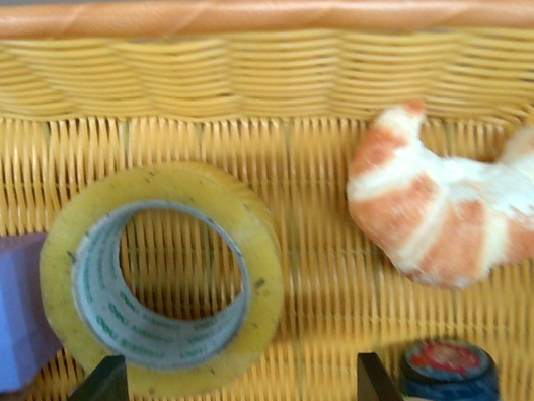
A puck slides from the small can at x=452, y=373 horizontally toward the left border of the image. Will it go over the image's central vertical line? -> yes
Rotating the image by a half turn, which half holds the small can at x=452, y=373, left or right? -> left
Drawing a vertical line through the tape at x=177, y=357, how many of the croissant at x=450, y=219 and the tape at x=177, y=357 lie strictly to its right in the picture: none or one? -> one
Which way should I push the tape at x=177, y=357 to get it closer to the croissant at x=450, y=219: right or left, from the camera's view? -> right
